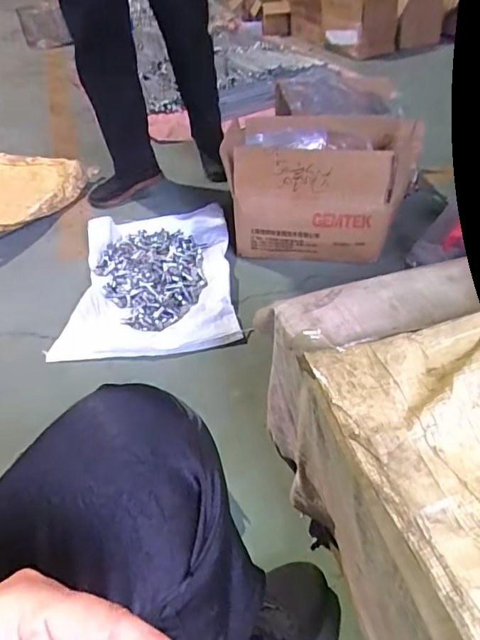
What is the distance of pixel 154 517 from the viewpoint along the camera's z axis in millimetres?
297

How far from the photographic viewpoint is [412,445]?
1.305 feet

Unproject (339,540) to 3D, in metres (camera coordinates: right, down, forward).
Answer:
(0.126, 0.279, 0.607)

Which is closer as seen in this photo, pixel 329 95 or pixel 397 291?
pixel 397 291

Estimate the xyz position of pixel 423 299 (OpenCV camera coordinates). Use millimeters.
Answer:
(217, -24, 566)

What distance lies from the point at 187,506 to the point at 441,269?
45.0cm

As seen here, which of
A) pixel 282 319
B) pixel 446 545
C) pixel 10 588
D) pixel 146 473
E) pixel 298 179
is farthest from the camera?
pixel 298 179

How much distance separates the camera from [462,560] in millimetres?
337

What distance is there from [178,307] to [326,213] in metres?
0.40

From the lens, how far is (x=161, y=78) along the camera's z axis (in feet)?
7.46

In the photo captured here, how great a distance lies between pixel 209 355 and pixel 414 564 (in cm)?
64.4

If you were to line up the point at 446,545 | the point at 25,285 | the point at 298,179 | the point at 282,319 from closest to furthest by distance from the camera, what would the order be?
the point at 446,545 < the point at 282,319 < the point at 298,179 < the point at 25,285

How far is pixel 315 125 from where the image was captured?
119.5cm

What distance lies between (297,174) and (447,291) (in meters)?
0.57

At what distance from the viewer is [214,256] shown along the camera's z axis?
1.19m

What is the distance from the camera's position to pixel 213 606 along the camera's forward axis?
0.37 m

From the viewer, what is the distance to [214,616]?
37.7 centimetres

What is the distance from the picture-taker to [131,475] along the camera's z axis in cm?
29.1

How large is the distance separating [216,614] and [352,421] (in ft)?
0.62

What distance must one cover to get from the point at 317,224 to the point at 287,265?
0.13m

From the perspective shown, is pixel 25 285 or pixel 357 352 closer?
pixel 357 352

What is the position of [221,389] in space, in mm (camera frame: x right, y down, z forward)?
(-35, 130, 898)

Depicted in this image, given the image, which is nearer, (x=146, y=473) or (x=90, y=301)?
(x=146, y=473)
